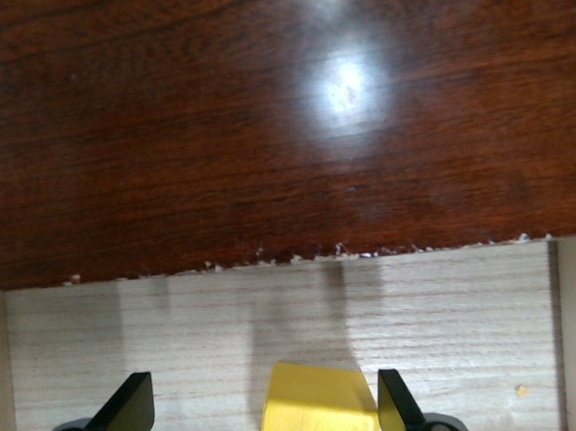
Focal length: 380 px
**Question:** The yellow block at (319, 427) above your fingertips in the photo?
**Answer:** No.

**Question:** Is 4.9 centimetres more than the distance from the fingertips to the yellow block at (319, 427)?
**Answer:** Yes.

